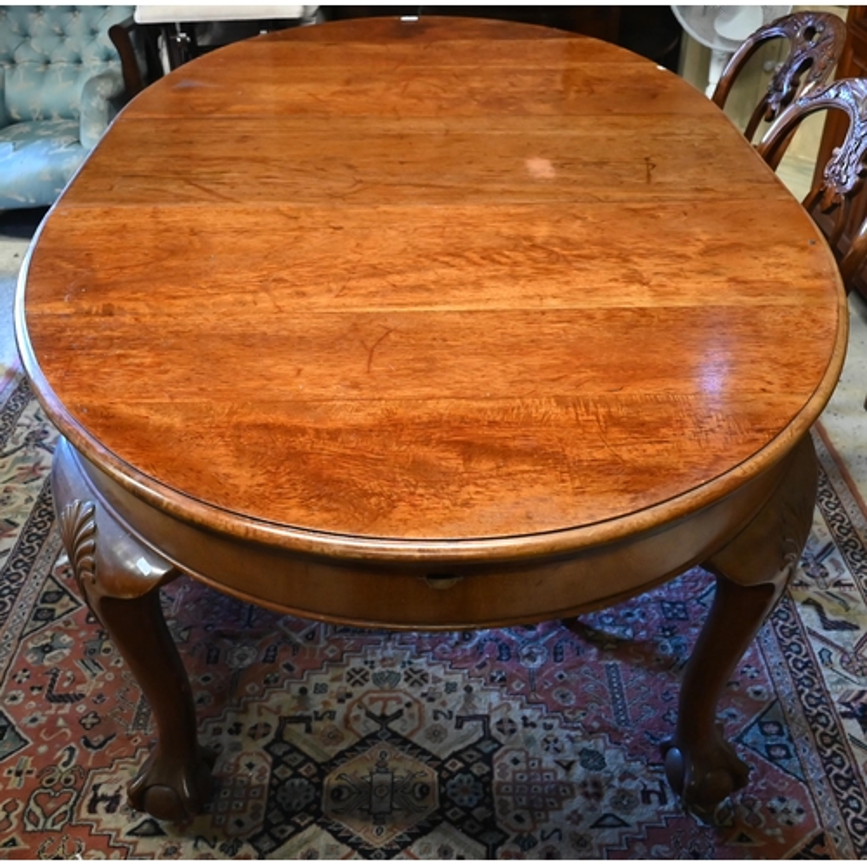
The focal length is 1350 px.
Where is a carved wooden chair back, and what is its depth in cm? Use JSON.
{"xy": [796, 65], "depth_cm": 261.3}
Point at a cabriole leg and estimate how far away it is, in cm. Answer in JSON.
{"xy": [136, 640], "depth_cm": 206.6}
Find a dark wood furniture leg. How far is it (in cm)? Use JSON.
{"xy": [734, 633], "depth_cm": 207.4}
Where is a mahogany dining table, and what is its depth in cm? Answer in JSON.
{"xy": [432, 351], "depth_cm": 189.5}
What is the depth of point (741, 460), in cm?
171.1
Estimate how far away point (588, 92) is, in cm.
275.2
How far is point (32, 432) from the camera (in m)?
3.27
